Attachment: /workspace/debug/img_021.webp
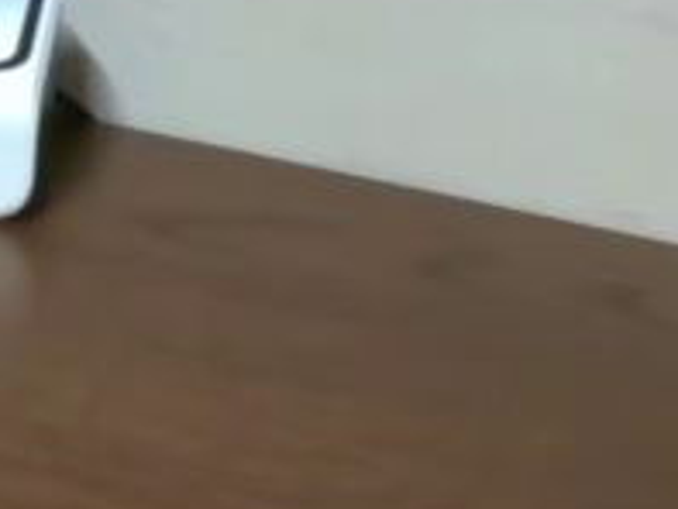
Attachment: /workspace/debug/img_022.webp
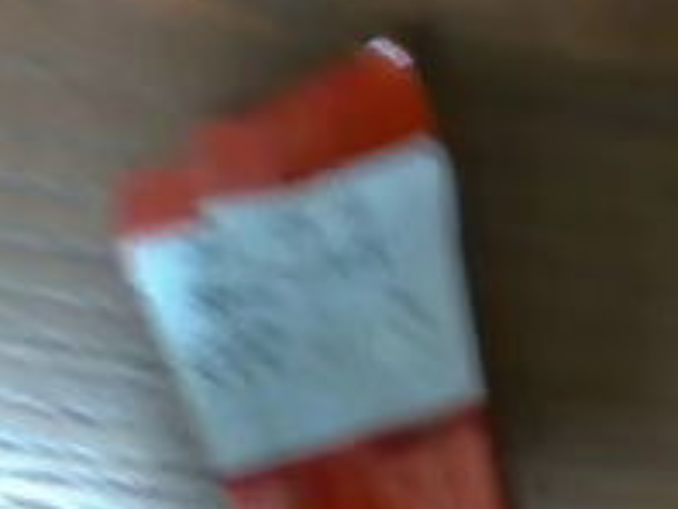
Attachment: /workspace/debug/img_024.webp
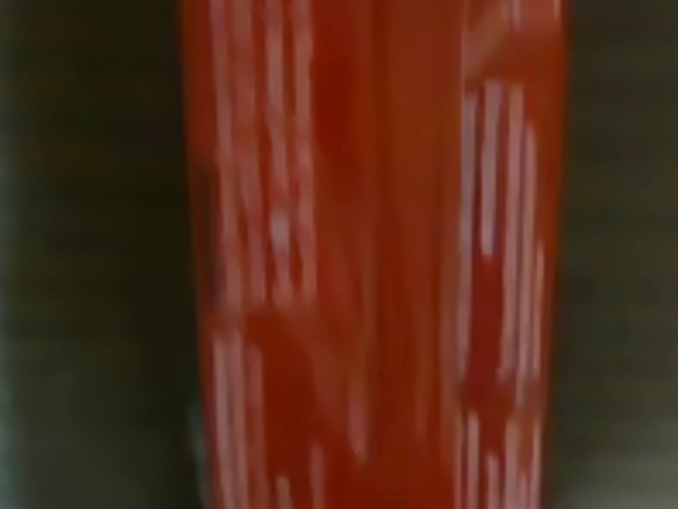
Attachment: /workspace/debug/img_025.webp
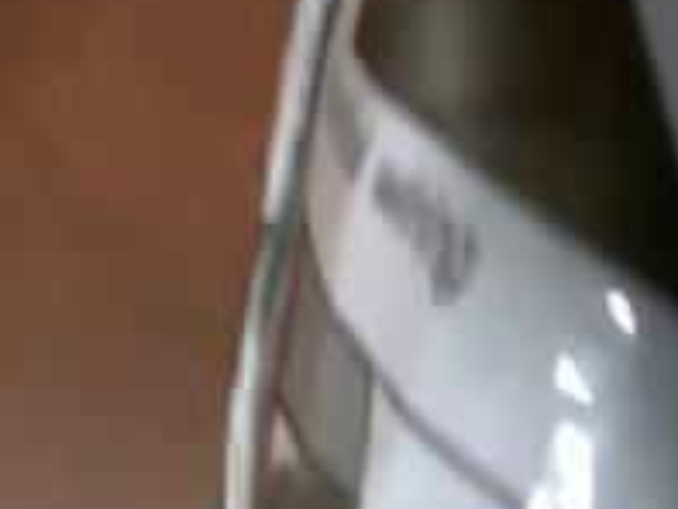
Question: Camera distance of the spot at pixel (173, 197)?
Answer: 44.5 cm.

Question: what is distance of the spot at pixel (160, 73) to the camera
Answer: 46.0 cm.

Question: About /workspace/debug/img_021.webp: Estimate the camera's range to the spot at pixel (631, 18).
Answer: 55.4 cm.

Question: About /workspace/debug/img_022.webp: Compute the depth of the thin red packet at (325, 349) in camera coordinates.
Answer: 11.2 cm.

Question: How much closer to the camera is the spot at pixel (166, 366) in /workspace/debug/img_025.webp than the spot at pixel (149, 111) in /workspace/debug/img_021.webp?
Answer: 18.3 cm.

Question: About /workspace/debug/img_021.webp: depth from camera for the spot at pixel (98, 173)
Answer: 55.8 cm.

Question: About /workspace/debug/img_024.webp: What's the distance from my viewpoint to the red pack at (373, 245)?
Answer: 8.2 cm.

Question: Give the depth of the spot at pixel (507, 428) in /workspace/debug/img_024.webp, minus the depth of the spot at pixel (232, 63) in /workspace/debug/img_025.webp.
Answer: -36.9 cm.

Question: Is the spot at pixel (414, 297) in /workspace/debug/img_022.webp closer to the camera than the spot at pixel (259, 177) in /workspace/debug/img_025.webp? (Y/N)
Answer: Y.

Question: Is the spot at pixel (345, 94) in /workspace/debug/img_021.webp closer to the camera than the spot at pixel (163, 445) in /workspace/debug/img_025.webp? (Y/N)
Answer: N.

